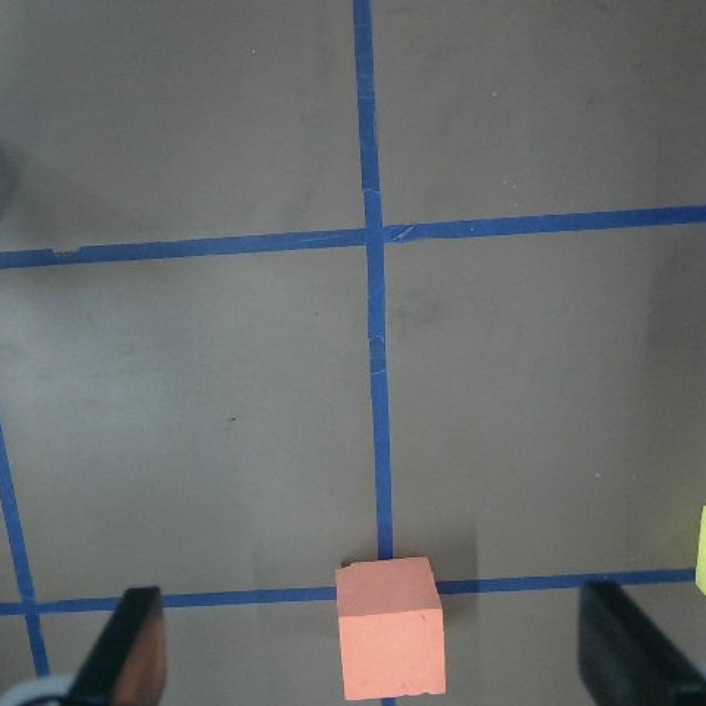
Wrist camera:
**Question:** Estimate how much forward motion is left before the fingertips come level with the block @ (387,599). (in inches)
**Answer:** 9.5

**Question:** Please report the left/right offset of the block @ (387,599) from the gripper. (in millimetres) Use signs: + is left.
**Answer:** -30

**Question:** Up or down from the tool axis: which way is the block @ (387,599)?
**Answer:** down

